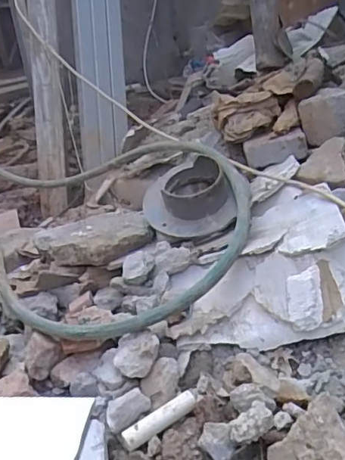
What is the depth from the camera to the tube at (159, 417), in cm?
60.6
